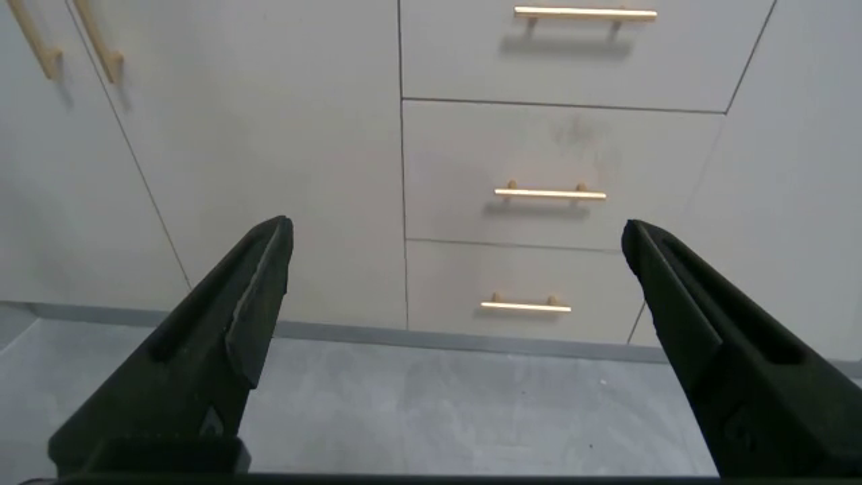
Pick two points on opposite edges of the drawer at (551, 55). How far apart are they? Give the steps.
Actual size ~ 41.1 cm
Edges: (403, 55), (749, 55)
Apparent size = 749 - 403 = 346 px
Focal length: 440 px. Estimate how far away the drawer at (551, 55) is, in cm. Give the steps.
Distance = focal length * actual size / apparent size = 440 * 41.1 / 346 = 52.3 cm
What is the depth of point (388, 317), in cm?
82.9
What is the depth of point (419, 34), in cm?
52.6
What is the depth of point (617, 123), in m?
0.568
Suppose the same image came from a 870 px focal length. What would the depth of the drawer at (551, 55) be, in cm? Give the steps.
Distance = focal length * actual size / apparent size = 870 * 41.1 / 346 = 103.3 cm
